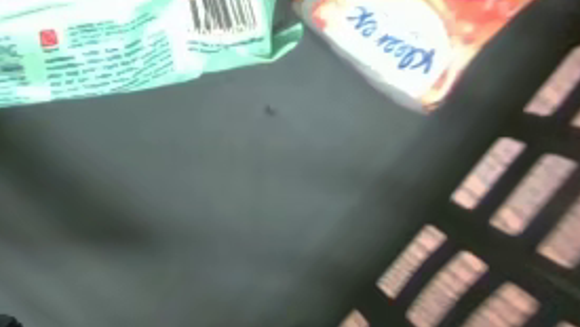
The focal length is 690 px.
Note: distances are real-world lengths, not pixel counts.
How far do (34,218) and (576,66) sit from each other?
0.594ft

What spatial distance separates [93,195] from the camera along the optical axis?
0.233m

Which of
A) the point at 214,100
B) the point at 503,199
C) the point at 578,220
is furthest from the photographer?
the point at 214,100

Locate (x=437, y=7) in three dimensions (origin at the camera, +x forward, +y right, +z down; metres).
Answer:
(0.214, 0.043, -0.047)

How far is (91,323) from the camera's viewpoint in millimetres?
239

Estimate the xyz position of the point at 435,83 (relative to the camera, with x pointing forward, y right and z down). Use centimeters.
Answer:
(21.9, 4.3, -2.5)

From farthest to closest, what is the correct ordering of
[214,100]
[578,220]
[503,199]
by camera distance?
[214,100]
[503,199]
[578,220]

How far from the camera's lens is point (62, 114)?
22.7 cm

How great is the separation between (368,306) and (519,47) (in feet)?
0.323

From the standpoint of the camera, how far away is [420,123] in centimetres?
24.5

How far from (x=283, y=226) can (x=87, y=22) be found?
3.88 inches

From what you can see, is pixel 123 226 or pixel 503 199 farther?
pixel 123 226

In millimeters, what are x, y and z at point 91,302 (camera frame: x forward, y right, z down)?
(238, -70, 50)

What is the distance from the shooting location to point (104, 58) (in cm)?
20.0

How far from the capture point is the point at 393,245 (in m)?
0.242

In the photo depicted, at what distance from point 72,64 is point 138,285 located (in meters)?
0.086

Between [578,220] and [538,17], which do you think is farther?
[538,17]

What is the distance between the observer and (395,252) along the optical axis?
0.784ft

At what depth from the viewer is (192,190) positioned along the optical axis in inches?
9.39

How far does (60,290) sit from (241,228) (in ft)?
0.223

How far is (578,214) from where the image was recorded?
7.36 inches

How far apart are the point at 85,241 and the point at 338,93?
0.334 ft

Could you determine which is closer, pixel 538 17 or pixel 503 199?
pixel 503 199
